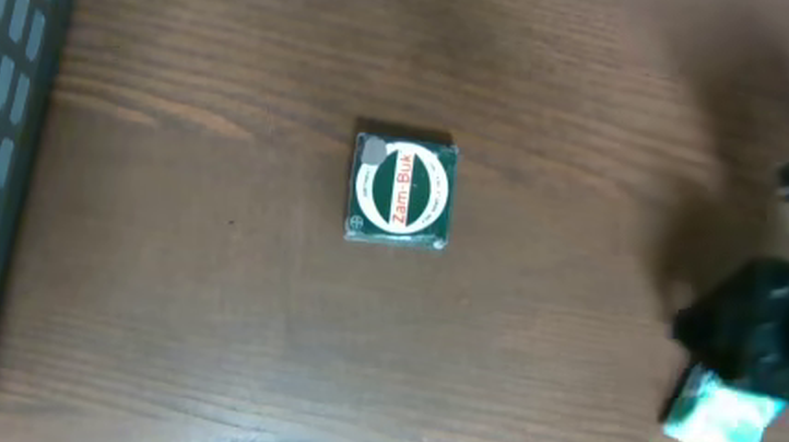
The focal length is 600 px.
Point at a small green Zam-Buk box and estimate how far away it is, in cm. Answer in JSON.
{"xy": [406, 168], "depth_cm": 36.3}
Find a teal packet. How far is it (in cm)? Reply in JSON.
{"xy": [721, 417], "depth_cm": 36.2}
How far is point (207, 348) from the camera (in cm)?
36.8
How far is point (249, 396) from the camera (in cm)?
36.9
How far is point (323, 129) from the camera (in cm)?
38.4
